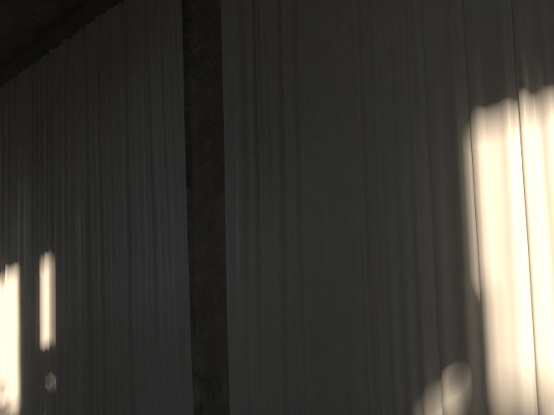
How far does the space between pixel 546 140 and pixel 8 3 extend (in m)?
11.6

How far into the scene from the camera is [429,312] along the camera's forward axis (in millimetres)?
8730

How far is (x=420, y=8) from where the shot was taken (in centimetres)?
968

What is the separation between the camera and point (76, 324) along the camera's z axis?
1398 centimetres

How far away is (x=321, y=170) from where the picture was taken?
10.3 meters

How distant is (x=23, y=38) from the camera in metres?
16.9

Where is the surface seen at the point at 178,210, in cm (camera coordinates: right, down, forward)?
(-162, 5, 1232)

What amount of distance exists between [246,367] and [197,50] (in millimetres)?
5450

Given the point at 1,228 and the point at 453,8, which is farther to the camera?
the point at 1,228

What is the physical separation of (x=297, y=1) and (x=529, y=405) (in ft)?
21.3

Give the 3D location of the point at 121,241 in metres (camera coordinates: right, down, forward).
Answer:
(-2.82, 0.60, 13.32)

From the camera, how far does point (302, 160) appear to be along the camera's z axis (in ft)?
34.6

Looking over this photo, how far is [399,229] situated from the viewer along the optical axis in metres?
9.23

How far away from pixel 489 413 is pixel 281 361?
3.17 meters

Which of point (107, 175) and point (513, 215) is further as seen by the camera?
point (107, 175)

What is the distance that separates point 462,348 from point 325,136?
11.5 ft

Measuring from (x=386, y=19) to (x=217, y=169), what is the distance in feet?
11.6

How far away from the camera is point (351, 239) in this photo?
9.68m

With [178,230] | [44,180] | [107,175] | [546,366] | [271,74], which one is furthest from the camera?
[44,180]

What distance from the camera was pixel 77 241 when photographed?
14.4m

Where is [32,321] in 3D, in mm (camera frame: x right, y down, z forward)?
(-5147, 2362, 15098)

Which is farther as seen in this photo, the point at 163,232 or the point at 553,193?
the point at 163,232

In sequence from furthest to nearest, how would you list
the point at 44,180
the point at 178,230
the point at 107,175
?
the point at 44,180 > the point at 107,175 > the point at 178,230
